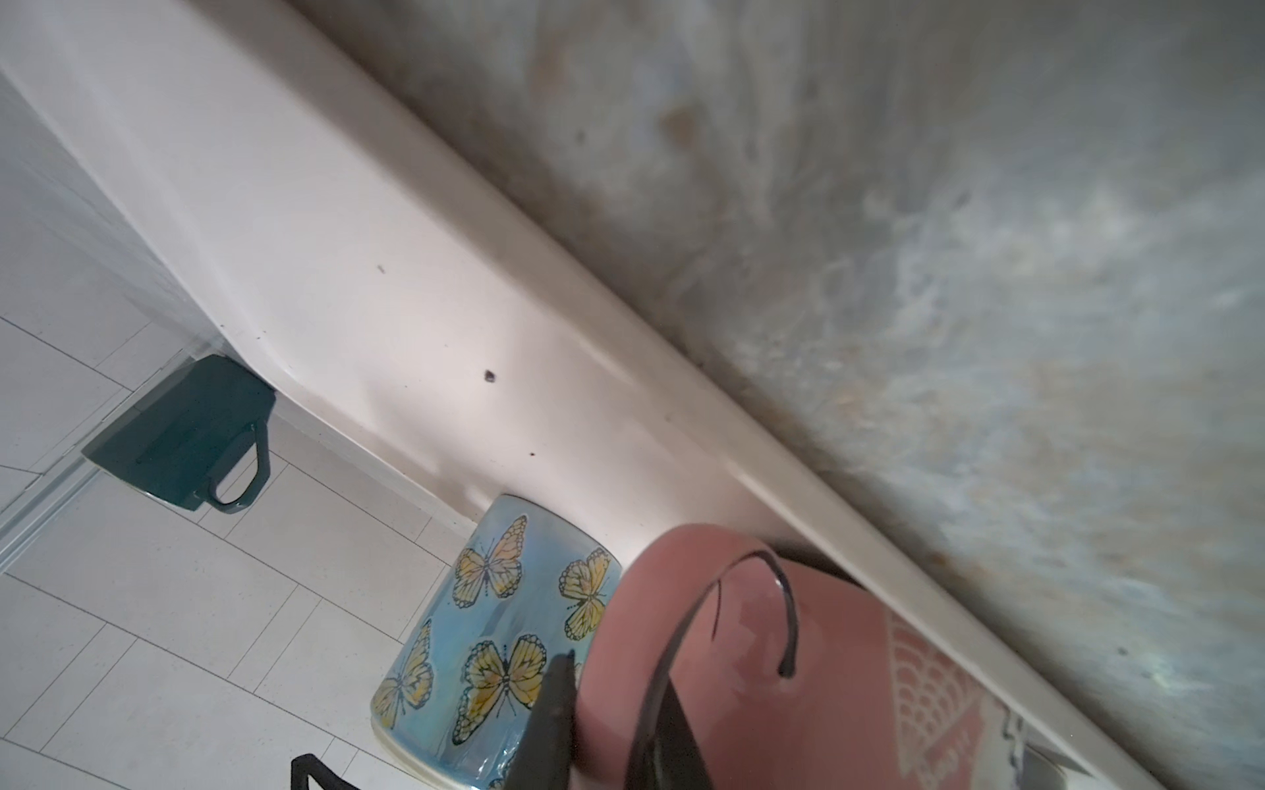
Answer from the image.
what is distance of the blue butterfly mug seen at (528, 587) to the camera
Roughly 0.209 meters.

